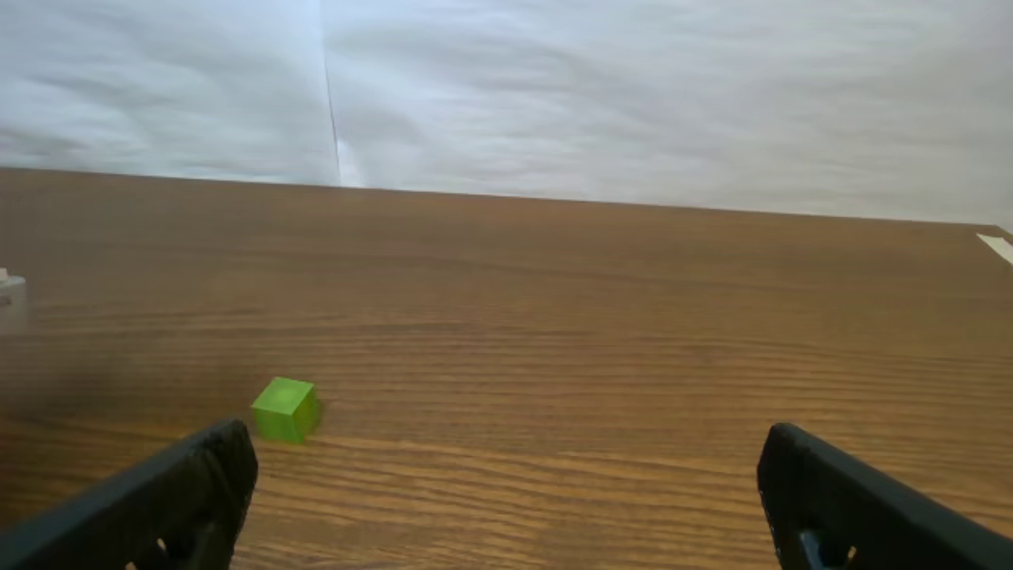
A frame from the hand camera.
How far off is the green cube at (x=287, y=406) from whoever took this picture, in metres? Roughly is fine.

0.30

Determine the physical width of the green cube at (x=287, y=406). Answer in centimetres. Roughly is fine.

4

